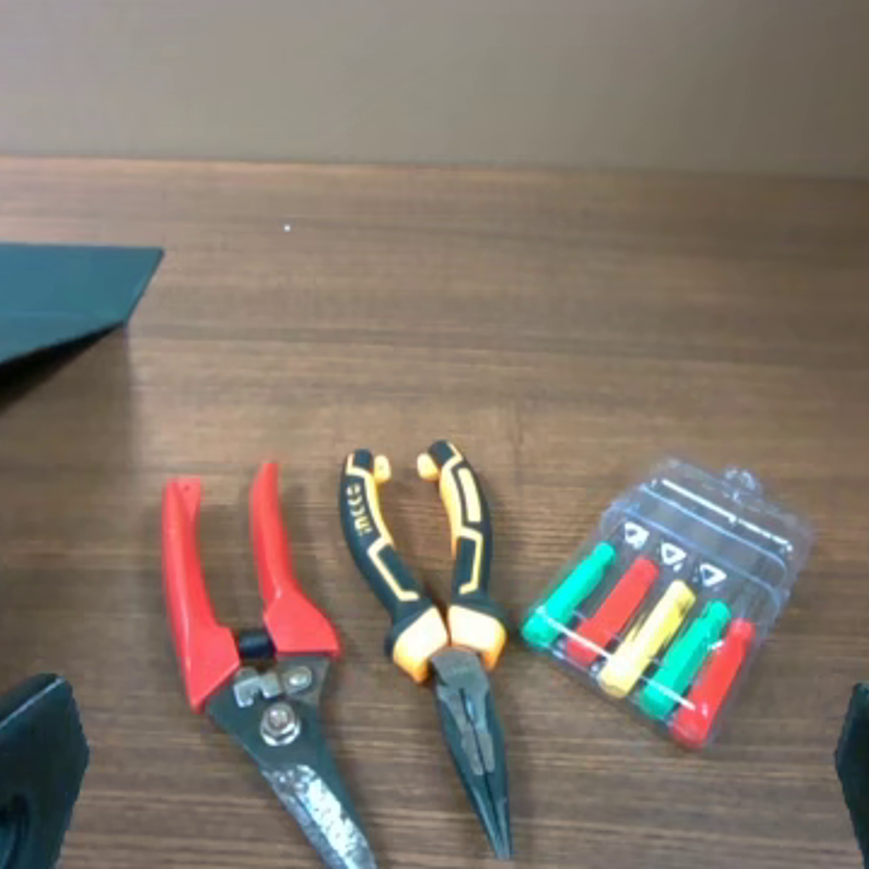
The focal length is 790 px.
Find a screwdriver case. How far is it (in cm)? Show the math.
Position in the image: (650, 619)
Opposite edges: (594, 529), (763, 641)
Apparent size = sqrt((763 - 594)**2 + (641 - 529)**2) = 203 px
Physical size ~ 7.3 cm
Distance from the camera = focal length * physical size / apparent size = 790 * 7.3 / 203 = 28.4 cm
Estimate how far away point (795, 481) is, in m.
0.353
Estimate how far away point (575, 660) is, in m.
0.267
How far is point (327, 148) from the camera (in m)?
0.577
